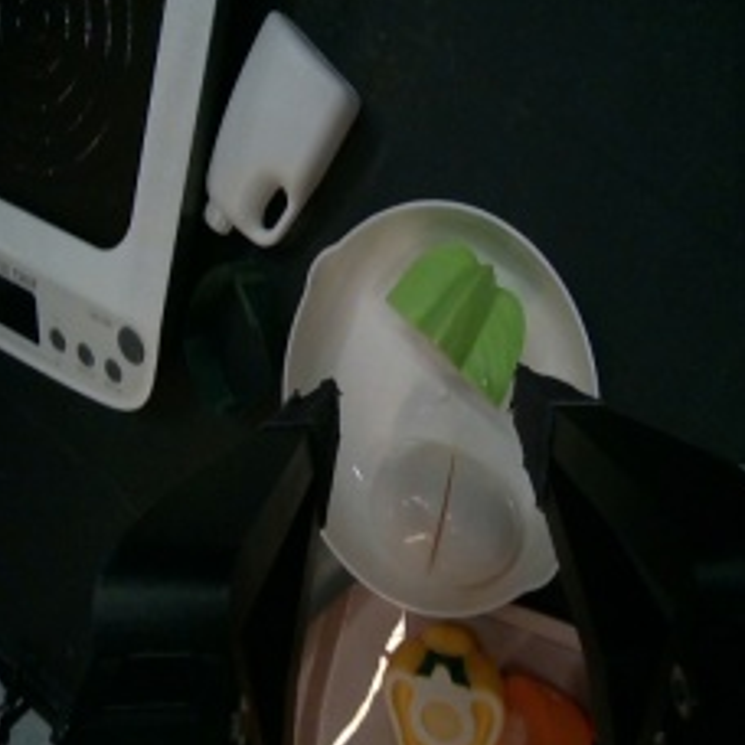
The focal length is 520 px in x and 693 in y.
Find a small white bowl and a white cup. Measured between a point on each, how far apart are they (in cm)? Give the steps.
Small white bowl: at (357, 315), depth ~ 21.4 cm
White cup: at (272, 125), depth ~ 19.7 cm
Gap in the image plane ~ 6.3 cm
Depth gap = 21.4 - 19.7 = 1.7 cm
Distance = sqrt(gap in the image plane**2 + depth gap**2) = sqrt(6.3**2 + 1.7**2) = 6.5 cm
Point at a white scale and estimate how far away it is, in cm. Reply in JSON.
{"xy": [96, 151], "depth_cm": 20.8}
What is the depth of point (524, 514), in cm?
20.1
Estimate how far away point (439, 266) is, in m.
0.195
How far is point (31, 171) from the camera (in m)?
0.217
